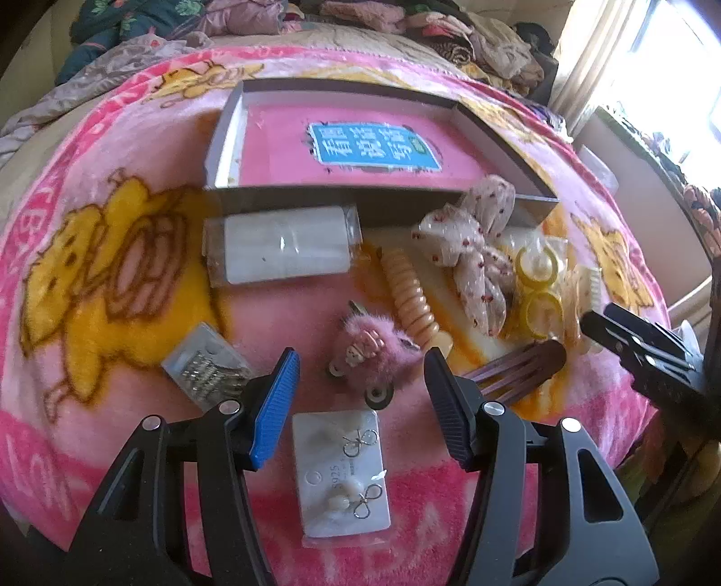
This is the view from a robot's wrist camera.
Of the pair the spot at pixel (543,203) and the spot at pixel (152,311), the one farther out is the spot at pixel (543,203).
Between the spot at pixel (218,222) and the spot at pixel (464,125), the more distant from the lens is the spot at pixel (464,125).
Of the spot at pixel (175,379) and the spot at pixel (511,243), the one nearer the lens is the spot at pixel (175,379).
The real-world distance between the spot at pixel (452,176) and the spot at pixel (543,203) is approximately 9 centimeters.
